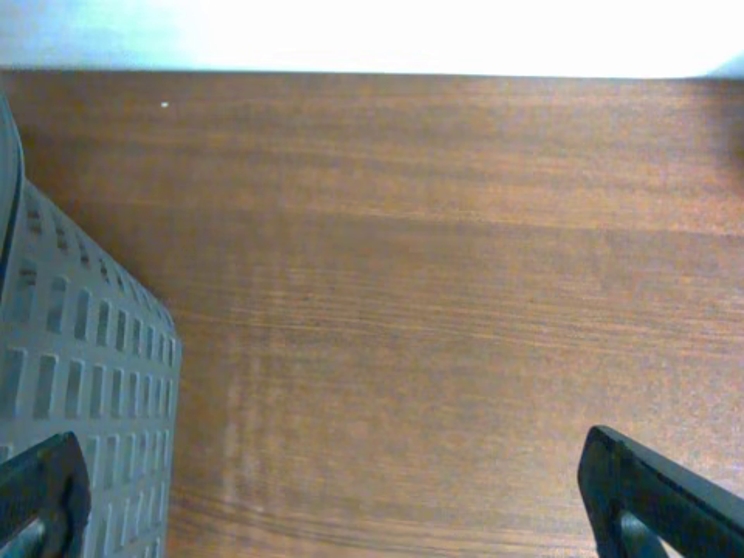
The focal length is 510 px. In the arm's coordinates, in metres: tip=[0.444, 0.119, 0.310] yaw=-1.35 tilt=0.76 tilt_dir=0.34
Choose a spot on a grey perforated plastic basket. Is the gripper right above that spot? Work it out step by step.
Grey perforated plastic basket: pixel (10, 343)
Spot straight below the gripper: (381, 440)
Offset right in the image ≈ -0.135 m
Offset up in the image ≈ 0.037 m
Image right, in the arm's axes = (cos(yaw), sin(yaw)) = (cos(-1.35), sin(-1.35)) = (0.219, -0.976)
Image up, in the arm's axes = (-sin(yaw), cos(yaw)) = (0.976, 0.219)
Move = offset right × image right + offset up × image up = -0.135 × (0.219, -0.976) + 0.037 × (0.976, 0.219) = (0.007, 0.140) m
Target = tip + move = (0.444, 0.119) + (0.007, 0.140) = (0.451, 0.259) m
Distance to move = √(0.007² + 0.140²) = 0.140 m
Lined up (within 0.02 m)? 0.140 ≥ 0.02, so no
